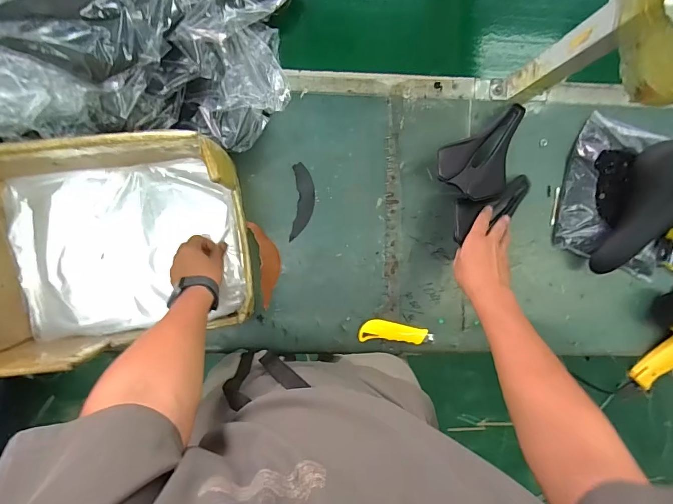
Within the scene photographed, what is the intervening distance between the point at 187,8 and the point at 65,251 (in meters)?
0.454

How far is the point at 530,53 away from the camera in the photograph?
76.0 centimetres

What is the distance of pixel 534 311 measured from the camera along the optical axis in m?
0.776

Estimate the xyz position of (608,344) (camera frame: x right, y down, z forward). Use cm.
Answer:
(54.5, 18.5, 78.8)

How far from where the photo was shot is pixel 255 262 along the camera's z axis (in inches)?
28.99

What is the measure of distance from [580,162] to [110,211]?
87.7 cm

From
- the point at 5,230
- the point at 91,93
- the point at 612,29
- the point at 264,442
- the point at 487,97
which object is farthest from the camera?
the point at 487,97

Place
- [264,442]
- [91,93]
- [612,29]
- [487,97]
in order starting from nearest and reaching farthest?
[264,442], [612,29], [91,93], [487,97]

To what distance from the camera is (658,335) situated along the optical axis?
30.64 inches

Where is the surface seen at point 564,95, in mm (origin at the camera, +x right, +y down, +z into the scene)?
(451, -310, 780)

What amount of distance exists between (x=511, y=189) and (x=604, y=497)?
1.683 feet

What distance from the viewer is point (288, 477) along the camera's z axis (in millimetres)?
285

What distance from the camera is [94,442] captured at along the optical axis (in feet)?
0.979

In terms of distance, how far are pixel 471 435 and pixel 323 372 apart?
1.084 m

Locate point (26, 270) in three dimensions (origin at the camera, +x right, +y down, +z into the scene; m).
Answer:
(-0.538, 0.032, 0.682)

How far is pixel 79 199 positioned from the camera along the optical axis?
0.684 metres

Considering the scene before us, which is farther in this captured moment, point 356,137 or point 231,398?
point 356,137

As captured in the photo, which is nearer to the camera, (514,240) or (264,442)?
(264,442)

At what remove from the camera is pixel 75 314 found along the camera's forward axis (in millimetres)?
695

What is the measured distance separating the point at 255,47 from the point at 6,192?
0.490m

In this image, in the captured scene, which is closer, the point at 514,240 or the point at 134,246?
the point at 134,246

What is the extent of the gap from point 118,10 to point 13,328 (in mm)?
528

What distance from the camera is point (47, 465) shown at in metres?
0.278
